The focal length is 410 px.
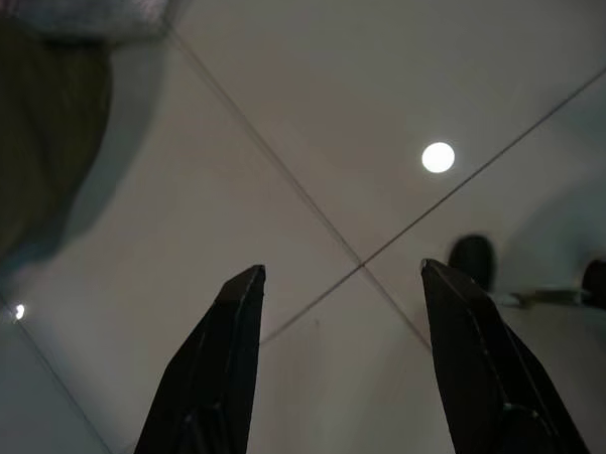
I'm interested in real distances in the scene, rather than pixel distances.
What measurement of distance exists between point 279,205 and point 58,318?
541 millimetres

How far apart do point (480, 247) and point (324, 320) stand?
0.283m

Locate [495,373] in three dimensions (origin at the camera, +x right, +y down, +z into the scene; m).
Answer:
(0.033, 0.025, 0.071)

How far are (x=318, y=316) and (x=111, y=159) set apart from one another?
0.519 m

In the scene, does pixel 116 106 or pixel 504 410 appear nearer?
pixel 504 410

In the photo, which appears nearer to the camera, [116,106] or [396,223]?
[396,223]

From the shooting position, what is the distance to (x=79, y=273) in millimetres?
875

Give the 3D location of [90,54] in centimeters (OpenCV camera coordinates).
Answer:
(-39.8, -32.3, 79.8)

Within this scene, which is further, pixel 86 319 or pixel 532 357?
pixel 86 319

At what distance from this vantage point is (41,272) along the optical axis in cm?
88.9

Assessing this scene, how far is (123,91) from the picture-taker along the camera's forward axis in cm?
82.2

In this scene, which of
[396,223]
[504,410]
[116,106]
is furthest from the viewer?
[116,106]

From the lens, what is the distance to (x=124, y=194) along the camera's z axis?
85.1 cm

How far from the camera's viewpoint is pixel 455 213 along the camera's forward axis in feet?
2.200

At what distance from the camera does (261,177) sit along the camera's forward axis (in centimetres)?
72.8

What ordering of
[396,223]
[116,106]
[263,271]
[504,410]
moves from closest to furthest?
[504,410] → [263,271] → [396,223] → [116,106]

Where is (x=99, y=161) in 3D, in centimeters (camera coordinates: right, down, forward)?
(-41.0, -13.2, 85.8)

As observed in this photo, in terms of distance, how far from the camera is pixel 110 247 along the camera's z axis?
0.861m

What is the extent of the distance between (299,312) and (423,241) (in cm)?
24.1

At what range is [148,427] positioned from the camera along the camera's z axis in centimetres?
6.7

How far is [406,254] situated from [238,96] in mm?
402

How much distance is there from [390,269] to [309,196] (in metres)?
0.183

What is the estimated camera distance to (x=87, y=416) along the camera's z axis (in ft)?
2.851
